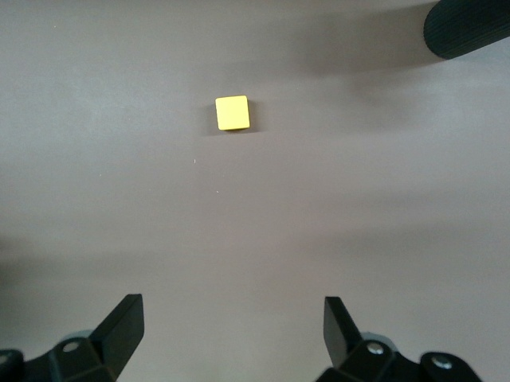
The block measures 5 centimeters across.
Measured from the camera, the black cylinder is 41 centimeters away.
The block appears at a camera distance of 49 centimeters.
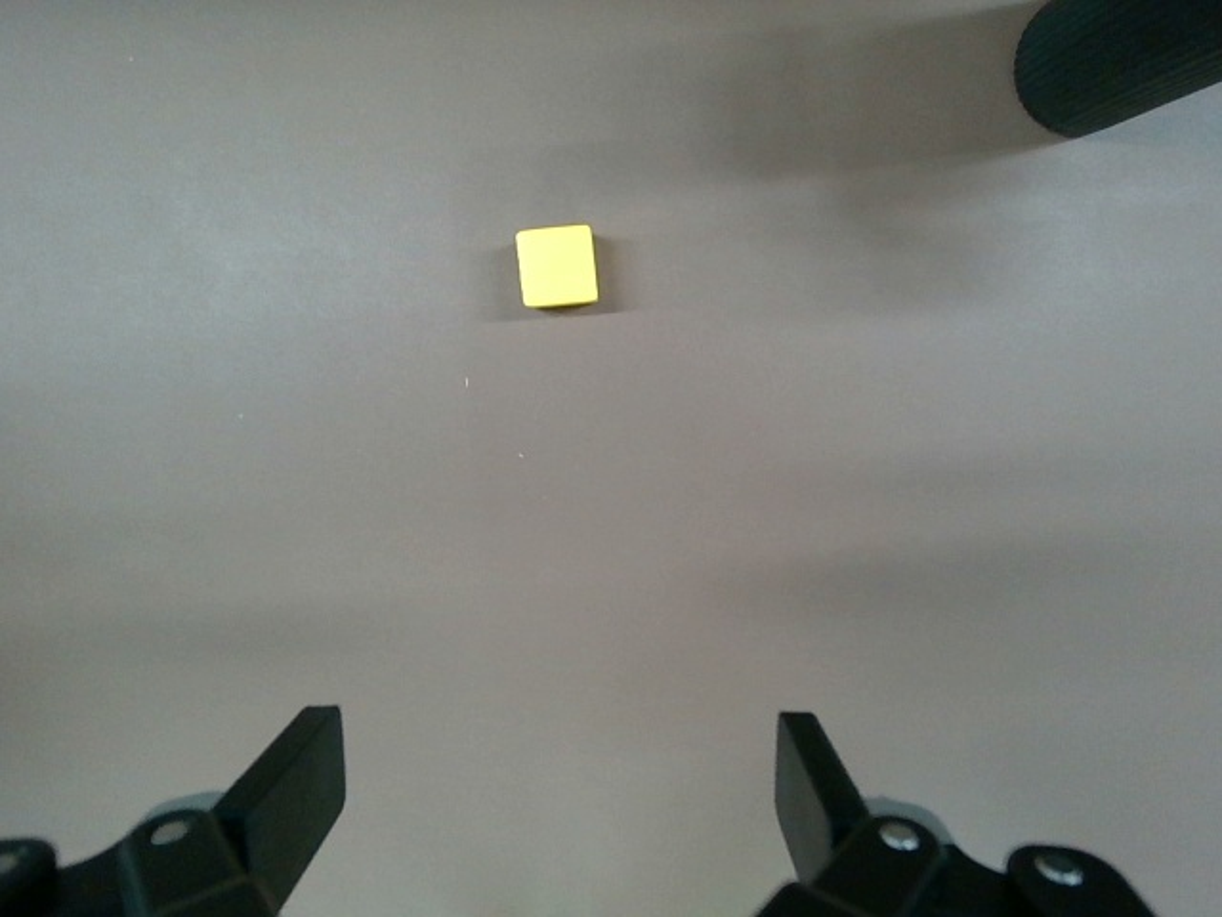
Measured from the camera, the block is 49 centimeters away.
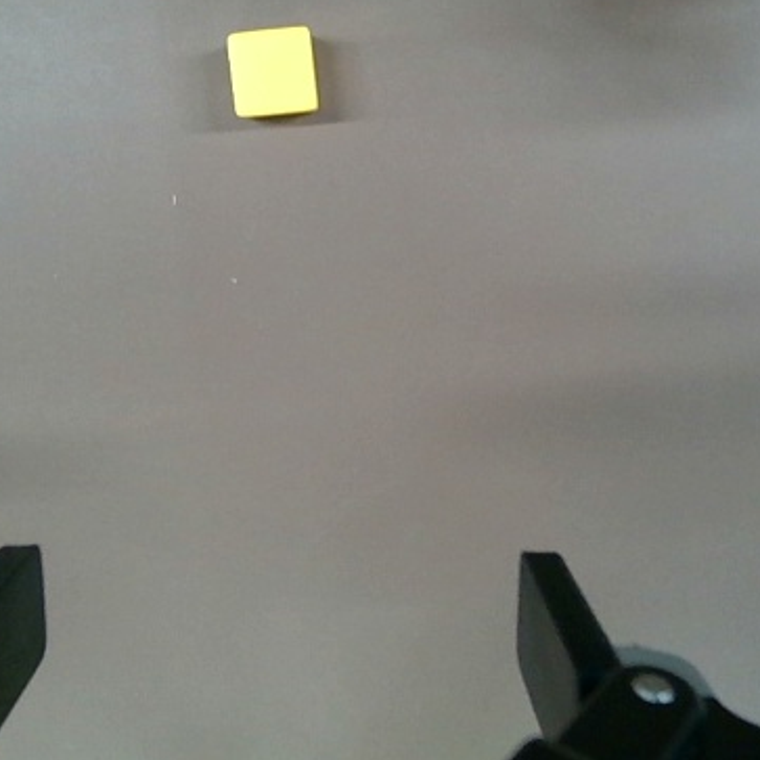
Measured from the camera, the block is 49 centimeters away.
